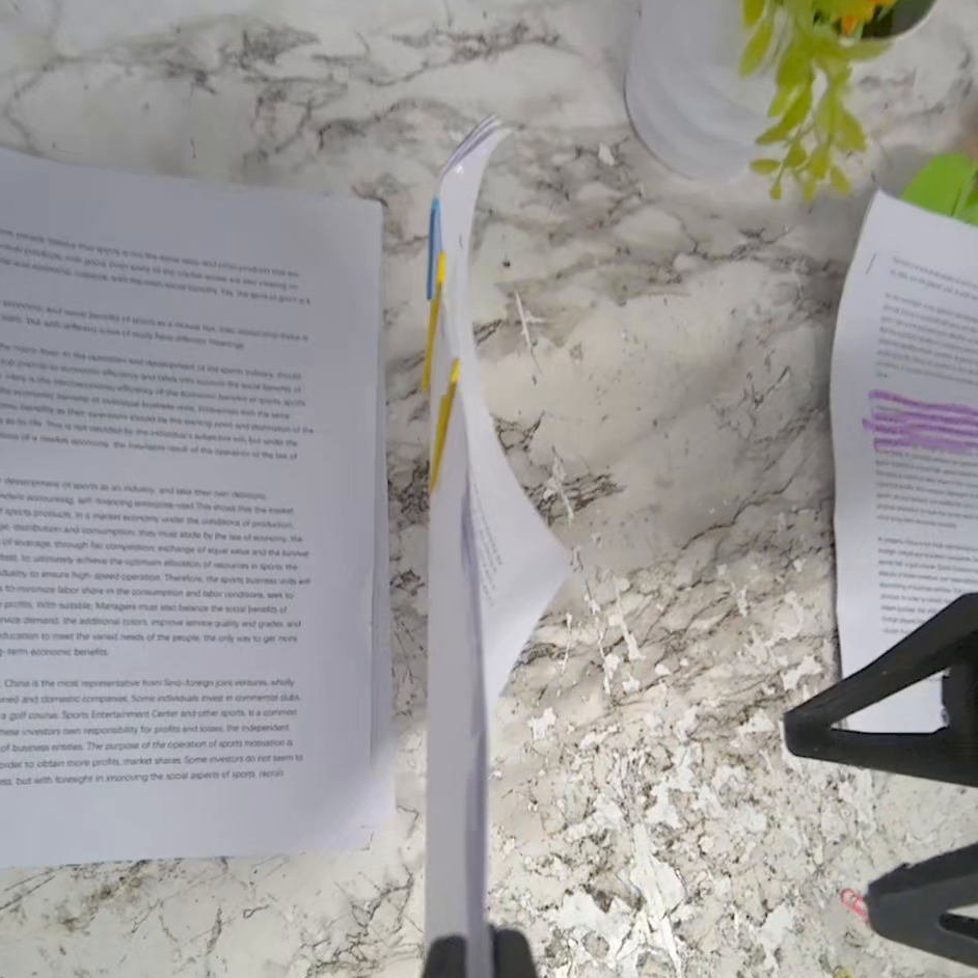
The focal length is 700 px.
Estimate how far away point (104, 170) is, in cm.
34.0
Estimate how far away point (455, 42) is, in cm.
39.8
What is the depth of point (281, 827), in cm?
32.0
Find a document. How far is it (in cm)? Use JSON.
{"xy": [126, 649], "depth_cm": 31.5}
